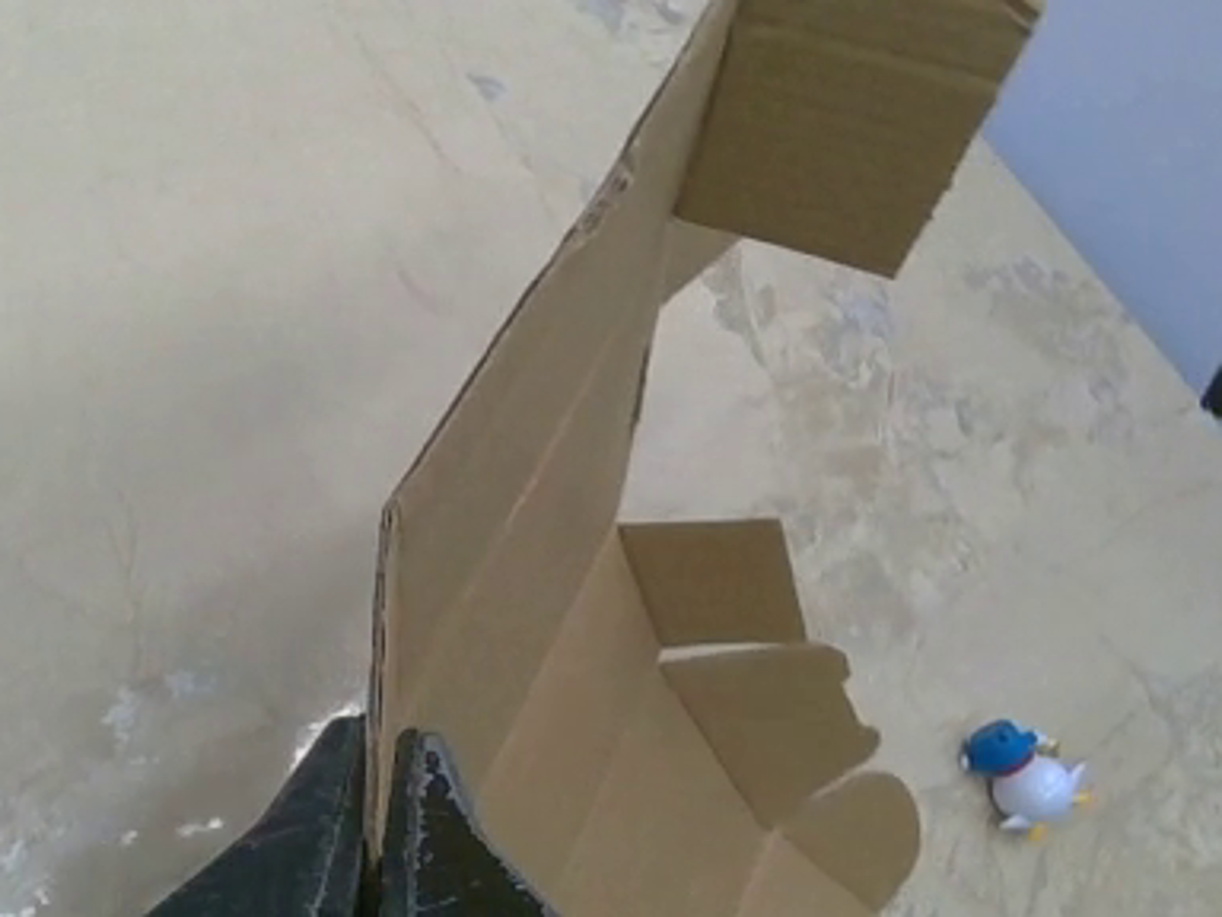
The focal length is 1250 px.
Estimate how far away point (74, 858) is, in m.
0.341
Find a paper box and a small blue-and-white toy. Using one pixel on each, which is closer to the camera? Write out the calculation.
Paper box: pixel (631, 692), depth ≈ 32.2 cm
Small blue-and-white toy: pixel (1032, 788), depth ≈ 48.5 cm
Depths: 32.2 < 48.5
Closer to the camera: paper box
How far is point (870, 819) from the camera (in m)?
0.385
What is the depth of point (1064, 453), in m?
0.635
